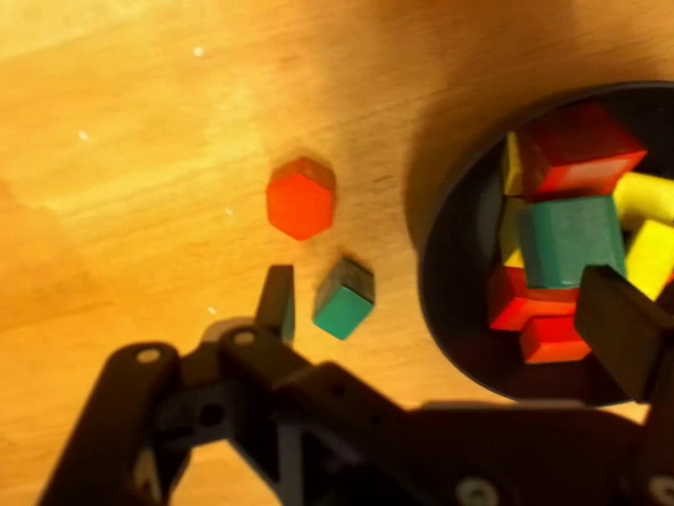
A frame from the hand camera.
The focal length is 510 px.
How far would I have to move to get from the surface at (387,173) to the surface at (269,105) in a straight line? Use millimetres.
74 millimetres
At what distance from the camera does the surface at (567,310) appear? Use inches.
10.8 inches
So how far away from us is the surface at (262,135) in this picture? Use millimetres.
282 millimetres
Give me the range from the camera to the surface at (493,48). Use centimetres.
25.7 centimetres
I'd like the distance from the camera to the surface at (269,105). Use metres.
0.274 metres
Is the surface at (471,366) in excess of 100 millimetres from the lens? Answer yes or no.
yes
